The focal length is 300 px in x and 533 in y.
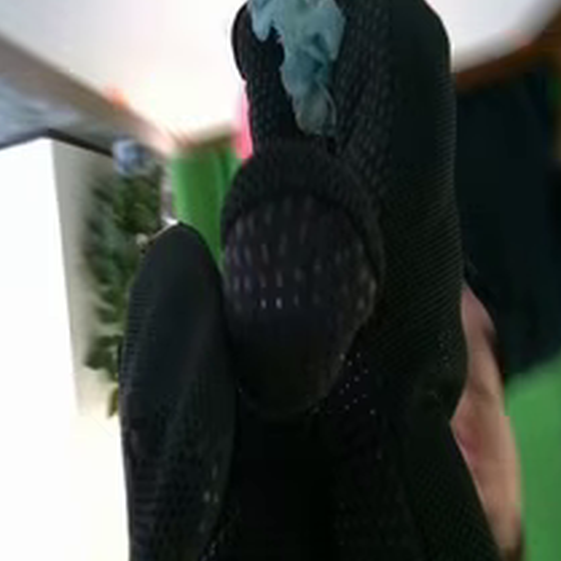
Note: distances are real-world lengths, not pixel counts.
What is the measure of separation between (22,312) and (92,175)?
81.2cm

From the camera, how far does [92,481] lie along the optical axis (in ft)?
8.688

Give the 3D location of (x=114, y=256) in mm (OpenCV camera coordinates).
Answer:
(-1447, -118, 2662)

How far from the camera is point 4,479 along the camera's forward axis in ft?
8.239

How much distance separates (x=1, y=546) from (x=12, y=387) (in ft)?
2.457

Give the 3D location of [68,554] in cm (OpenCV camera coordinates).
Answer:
(-174.1, 126.6, 249.9)

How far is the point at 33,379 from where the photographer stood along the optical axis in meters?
2.472

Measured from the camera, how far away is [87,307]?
2608 millimetres

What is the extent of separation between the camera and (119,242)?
2662 mm

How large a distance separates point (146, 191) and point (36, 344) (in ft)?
3.595

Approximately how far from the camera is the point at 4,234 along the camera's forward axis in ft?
8.020

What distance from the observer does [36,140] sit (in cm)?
240.0

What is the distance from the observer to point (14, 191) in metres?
2.426
